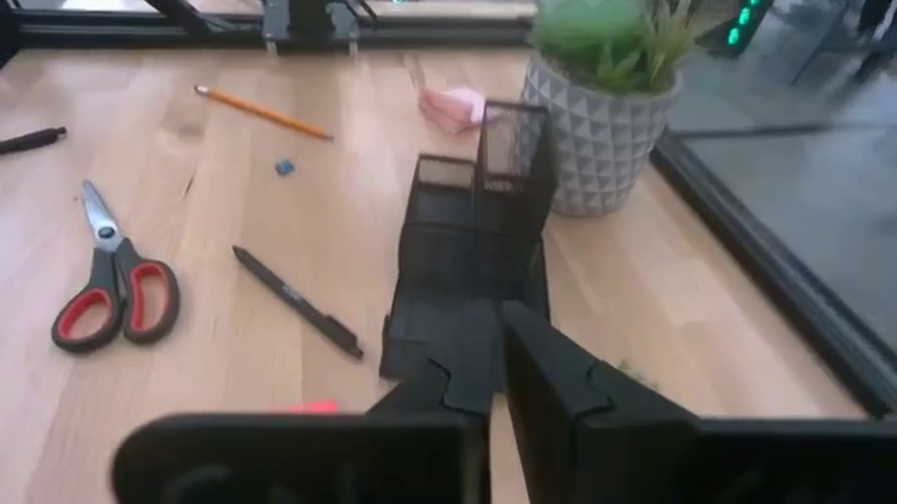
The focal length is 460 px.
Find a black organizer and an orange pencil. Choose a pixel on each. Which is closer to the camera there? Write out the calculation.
Black organizer: at (471, 258), depth ≈ 35.2 cm
Orange pencil: at (206, 91), depth ≈ 51.4 cm
Comparison: 35.2 < 51.4
Closer to the camera: black organizer
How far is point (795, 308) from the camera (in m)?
0.369
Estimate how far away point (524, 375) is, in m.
0.076
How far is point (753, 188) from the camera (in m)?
2.151
